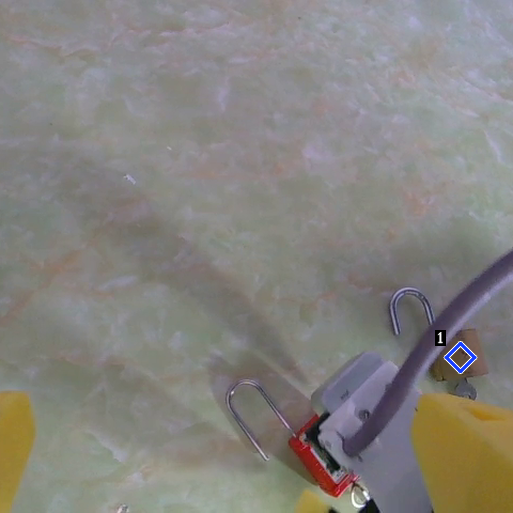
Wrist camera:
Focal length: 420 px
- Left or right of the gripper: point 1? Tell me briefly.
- It's right for point 1.
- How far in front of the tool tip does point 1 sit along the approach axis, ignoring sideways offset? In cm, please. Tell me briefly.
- Something like 20.0 centimetres.
